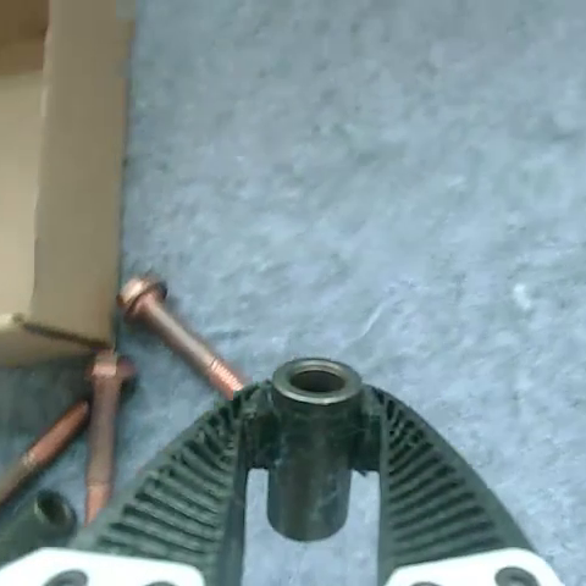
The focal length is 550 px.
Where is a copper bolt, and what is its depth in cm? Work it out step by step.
Location: (112, 371)
Edge pixels: (86, 497), (115, 353)
Apparent size = sqrt((115 - 86)^2 + (497 - 353)^2) = 147 px
Physical size: about 5.2 cm
Depth = focal length * physical size / apparent size = 550 * 5.2 / 147 = 19.5 cm
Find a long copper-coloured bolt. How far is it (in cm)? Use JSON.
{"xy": [142, 296], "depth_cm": 20.4}
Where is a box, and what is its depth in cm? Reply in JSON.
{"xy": [33, 70], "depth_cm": 24.9}
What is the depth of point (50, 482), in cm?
20.8
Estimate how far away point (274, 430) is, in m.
0.113
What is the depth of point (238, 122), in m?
0.228
